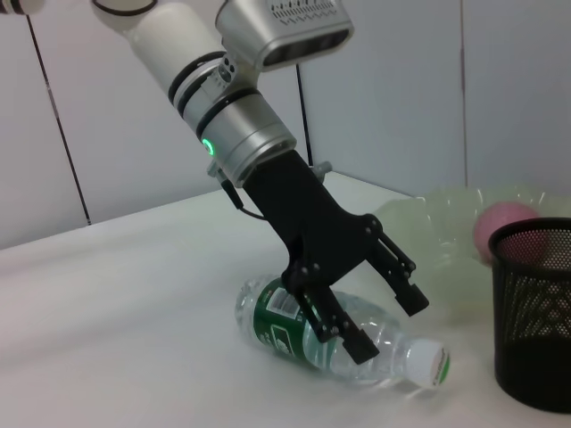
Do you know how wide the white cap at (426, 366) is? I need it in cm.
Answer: 2.9 cm
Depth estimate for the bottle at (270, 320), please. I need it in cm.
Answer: 43.6 cm
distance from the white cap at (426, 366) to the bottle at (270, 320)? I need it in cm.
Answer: 13.1 cm
